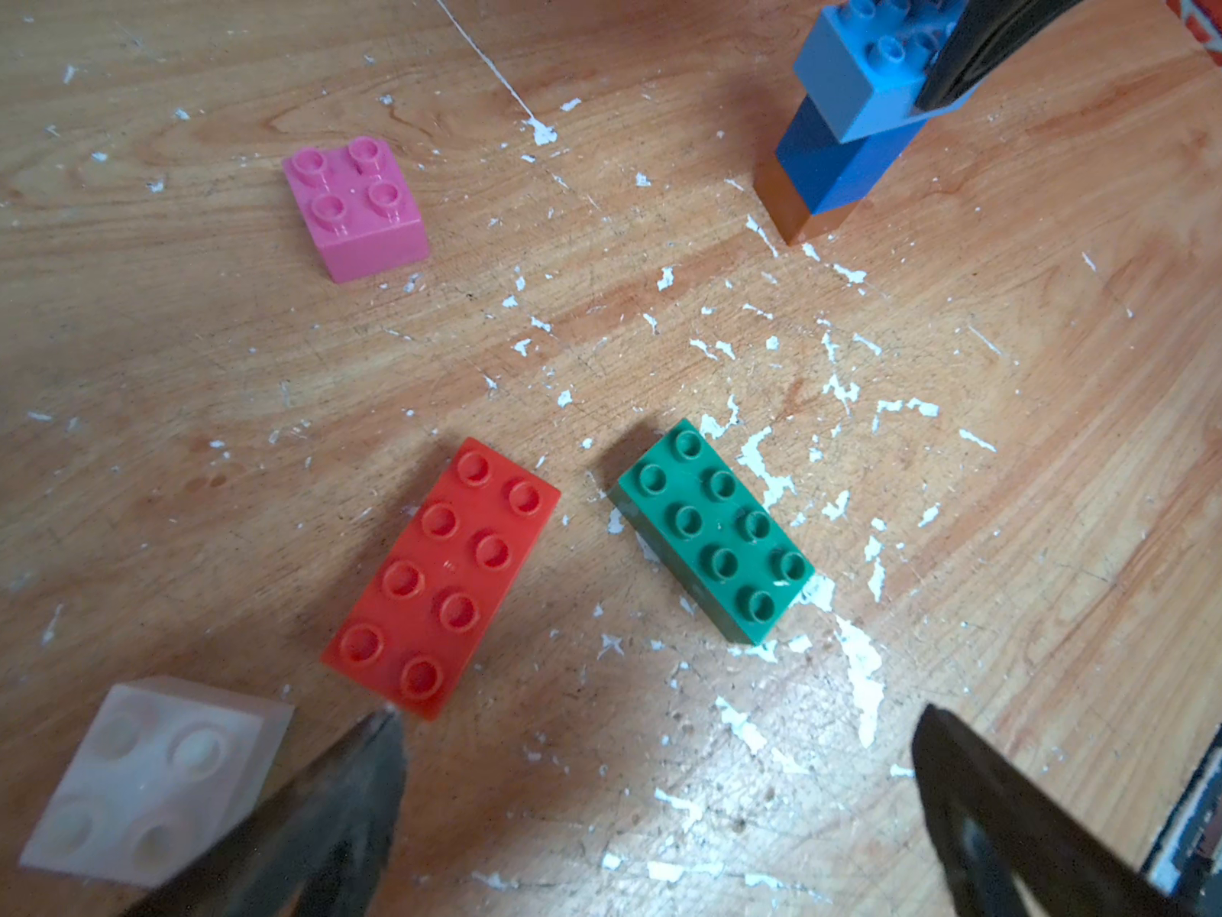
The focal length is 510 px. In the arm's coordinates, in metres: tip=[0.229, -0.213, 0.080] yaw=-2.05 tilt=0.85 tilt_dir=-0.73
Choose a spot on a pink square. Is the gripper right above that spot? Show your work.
Pink square: at (355, 205)
Where the gripper would land: (591, 699)
Error right in the image ≈ -0.083 m
Error up in the image ≈ 0.135 m
Image right, in the arm's axes = (cos(yaw), sin(yaw)) = (cos(-2.05), sin(-2.05)) = (-0.461, -0.887)
Image up, in the arm's axes = (-sin(yaw), cos(yaw)) = (0.887, -0.461)
Move = error right * image right + error up * image up = -0.083 * (-0.461, -0.887) + 0.135 * (0.887, -0.461) = (0.158, 0.011) m
Goal = tip + move = (0.229, -0.213) + (0.158, 0.011) = (0.387, -0.202) m
Length of the move = sqrt(0.158^2 + 0.011^2) = 0.158 m
Lined up (within 0.02 m)? 0.158 >= 0.02, so no
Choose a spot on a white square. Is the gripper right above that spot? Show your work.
White square: at (148, 782)
Where the gripper would land: (591, 699)
Error right in the image ≈ -0.099 m
Error up in the image ≈ -0.011 m
Image right, in the arm's axes = (cos(yaw), sin(yaw)) = (cos(-2.05), sin(-2.05)) = (-0.461, -0.887)
Image up, in the arm's axes = (-sin(yaw), cos(yaw)) = (0.887, -0.461)
Move = error right * image right + error up * image up = -0.099 * (-0.461, -0.887) + (-0.011) * (0.887, -0.461) = (0.036, 0.093) m
Goal = tip + move = (0.229, -0.213) + (0.036, 0.093) = (0.265, -0.120) m
Length of the move = sqrt(0.036^2 + 0.093^2) = 0.100 m
Lined up (within 0.02 m)? 0.100 >= 0.02, so no
